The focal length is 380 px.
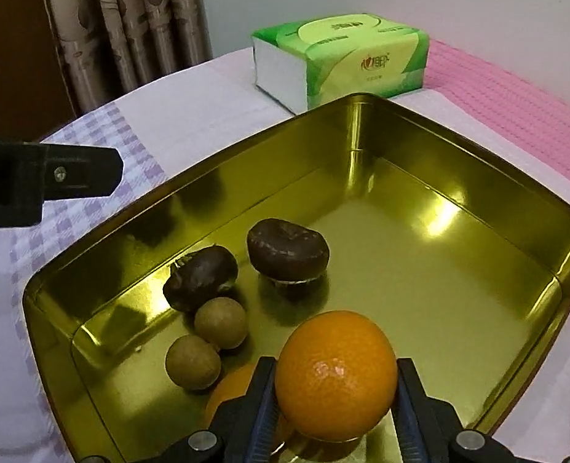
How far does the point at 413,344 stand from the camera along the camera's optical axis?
166 millimetres

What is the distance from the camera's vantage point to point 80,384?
162 millimetres

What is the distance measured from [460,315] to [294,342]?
11.0cm

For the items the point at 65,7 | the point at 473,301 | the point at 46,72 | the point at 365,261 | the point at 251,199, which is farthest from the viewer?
the point at 46,72

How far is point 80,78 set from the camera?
2.950 ft

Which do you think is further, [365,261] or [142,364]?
[365,261]

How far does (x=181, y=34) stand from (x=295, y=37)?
89.7cm

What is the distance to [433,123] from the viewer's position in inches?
8.24

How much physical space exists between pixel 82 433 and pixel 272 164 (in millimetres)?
176

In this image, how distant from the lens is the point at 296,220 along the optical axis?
22.6 cm

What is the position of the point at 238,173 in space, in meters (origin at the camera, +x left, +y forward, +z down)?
(0.027, 0.215, -0.034)

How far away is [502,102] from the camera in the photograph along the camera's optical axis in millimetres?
323

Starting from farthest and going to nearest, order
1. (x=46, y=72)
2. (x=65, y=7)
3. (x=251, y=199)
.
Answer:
1. (x=46, y=72)
2. (x=65, y=7)
3. (x=251, y=199)

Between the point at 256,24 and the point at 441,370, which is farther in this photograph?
the point at 256,24

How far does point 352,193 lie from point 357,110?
5.8cm

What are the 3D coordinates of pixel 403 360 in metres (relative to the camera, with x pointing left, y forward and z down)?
(-0.036, 0.108, 0.040)

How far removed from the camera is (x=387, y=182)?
241 millimetres

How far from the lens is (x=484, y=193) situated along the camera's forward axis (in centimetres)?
20.0

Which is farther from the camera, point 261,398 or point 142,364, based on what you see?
point 142,364

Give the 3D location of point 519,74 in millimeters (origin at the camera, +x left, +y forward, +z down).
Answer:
(-270, 364, -198)

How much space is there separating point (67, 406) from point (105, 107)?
351 millimetres

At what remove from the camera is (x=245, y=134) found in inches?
11.59

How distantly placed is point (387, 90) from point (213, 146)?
0.162m
